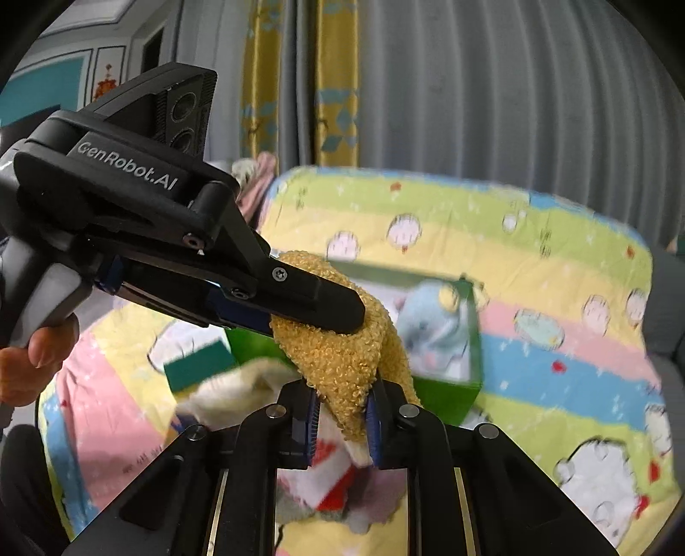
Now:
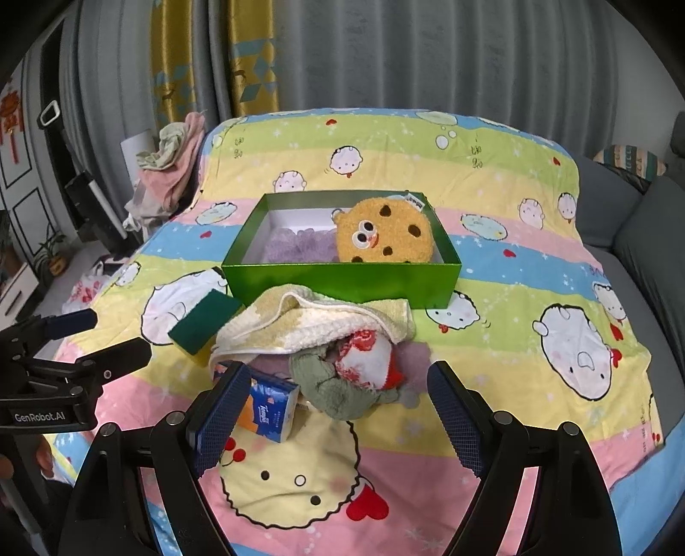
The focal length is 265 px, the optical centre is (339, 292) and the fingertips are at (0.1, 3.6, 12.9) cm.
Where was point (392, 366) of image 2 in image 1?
[339, 487]
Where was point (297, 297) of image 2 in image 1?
[267, 380]
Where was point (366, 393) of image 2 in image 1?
[294, 507]
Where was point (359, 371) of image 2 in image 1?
[290, 484]
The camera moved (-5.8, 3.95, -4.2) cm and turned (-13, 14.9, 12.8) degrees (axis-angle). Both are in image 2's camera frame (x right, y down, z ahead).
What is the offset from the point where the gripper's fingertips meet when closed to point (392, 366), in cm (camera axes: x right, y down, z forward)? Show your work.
In image 1: (339, 487)
Lens distortion: large, but it has little effect on this depth
Without the rotation = (339, 487) rotated by (13, -14.9, -12.8) degrees = (306, 412)
Disparity in x = 306 - 392 = -86 px
Pixels from centre = 306 - 339 = -33 px
Depth = (focal length * move right - pixels from centre * move ahead) / disparity = (265 * (-5.8) - (-33) * (-4.2)) / (-86) = (-1537 - 138.6) / (-86) = -1675.6 / (-86) = 19.5 cm
Right of the camera ~ 4.0 cm
Down from the camera ~ 5.7 cm
Offset = (right, down, depth) - fingertips = (4.0, 5.7, 19.5) - (0.1, 3.6, 12.9) = (3.9, 2.1, 6.6) cm
If I closed now, would that point be between the fingertips? no
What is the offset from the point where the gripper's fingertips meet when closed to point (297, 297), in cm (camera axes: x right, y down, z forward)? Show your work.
In image 1: (267, 380)
Lens distortion: small
Without the rotation = (267, 380) rotated by (13, -14.9, -12.8) degrees = (209, 344)
Disparity in x = 209 - 297 = -88 px
Pixels from centre = 209 - 339 = -130 px
Depth = (focal length * move right - pixels from centre * move ahead) / disparity = (265 * (-5.8) - (-130) * (-4.2)) / (-88) = (-1537 - 546) / (-88) = -2083 / (-88) = 23.7 cm
Right of the camera = (x - centre x) * depth / focal length = (297 - 339) * 23.7 / 265 = -3.8 cm
Down from the camera = (y - centre y) * depth / focal length = (297 - 292) * 23.7 / 265 = 0.4 cm
Offset = (right, down, depth) - fingertips = (-3.8, 0.4, 23.7) - (0.1, 3.6, 12.9) = (-3.9, -3.2, 10.8) cm
If I closed now, would that point be between the fingertips? no
